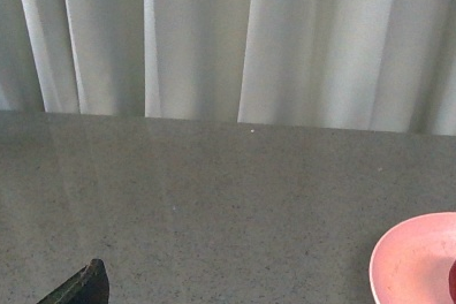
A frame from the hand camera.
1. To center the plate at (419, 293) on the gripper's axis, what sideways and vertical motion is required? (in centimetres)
right by 15.0 and down by 22.6
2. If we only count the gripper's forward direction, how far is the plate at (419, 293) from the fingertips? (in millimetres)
233
